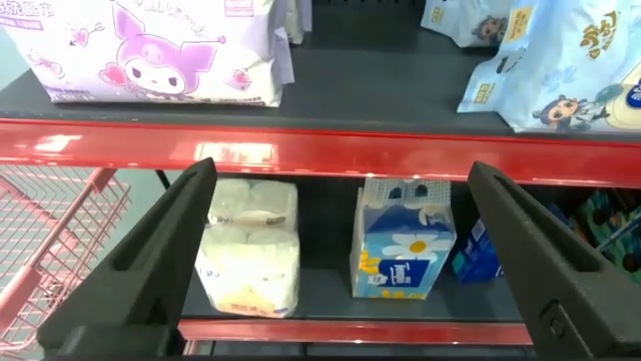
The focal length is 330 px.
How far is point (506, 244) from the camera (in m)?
0.102
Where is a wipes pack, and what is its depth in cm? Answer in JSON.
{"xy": [121, 50], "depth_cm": 24.8}
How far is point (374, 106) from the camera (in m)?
0.306
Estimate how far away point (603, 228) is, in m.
0.640
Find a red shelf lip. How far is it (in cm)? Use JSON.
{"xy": [270, 150], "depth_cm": 29.0}
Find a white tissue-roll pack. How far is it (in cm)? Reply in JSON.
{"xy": [247, 261], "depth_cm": 50.9}
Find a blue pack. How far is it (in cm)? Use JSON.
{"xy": [559, 79], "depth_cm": 24.0}
